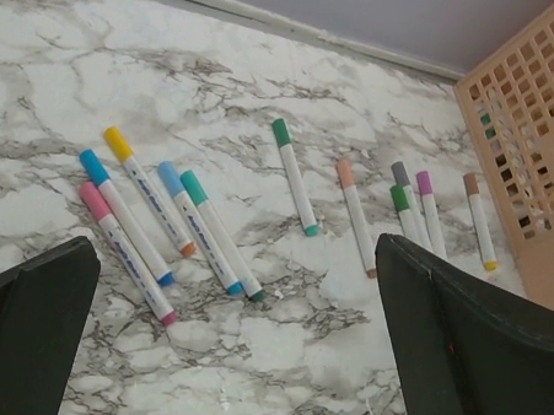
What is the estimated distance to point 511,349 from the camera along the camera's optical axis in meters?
0.076

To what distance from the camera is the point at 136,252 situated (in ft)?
1.176

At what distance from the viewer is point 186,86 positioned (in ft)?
1.493

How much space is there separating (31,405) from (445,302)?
0.301 ft

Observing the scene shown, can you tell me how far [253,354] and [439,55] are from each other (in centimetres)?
51.5

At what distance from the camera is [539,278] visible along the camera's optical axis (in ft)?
1.792

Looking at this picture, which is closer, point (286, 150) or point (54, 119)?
point (54, 119)

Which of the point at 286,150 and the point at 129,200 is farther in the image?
the point at 286,150

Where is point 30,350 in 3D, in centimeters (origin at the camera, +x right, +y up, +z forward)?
(-5.4, -3.1, 10.4)

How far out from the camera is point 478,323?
8.6cm

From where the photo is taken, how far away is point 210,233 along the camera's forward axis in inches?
15.42

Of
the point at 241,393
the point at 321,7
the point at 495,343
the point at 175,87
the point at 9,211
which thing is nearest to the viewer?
the point at 495,343

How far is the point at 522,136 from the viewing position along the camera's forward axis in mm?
581

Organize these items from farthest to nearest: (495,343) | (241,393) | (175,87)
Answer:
(175,87)
(241,393)
(495,343)

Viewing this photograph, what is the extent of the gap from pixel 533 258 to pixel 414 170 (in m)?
0.165

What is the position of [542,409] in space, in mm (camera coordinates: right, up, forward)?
(36, -28, 68)

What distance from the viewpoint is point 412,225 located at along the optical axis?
503 millimetres

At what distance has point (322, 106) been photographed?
53.4 cm

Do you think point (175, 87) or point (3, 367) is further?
point (175, 87)

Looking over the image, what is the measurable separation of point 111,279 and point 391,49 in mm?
488

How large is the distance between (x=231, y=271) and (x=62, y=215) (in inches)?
5.33

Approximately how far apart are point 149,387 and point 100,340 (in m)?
0.046

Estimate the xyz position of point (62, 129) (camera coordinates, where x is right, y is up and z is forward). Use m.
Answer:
(-0.173, 0.063, 0.376)
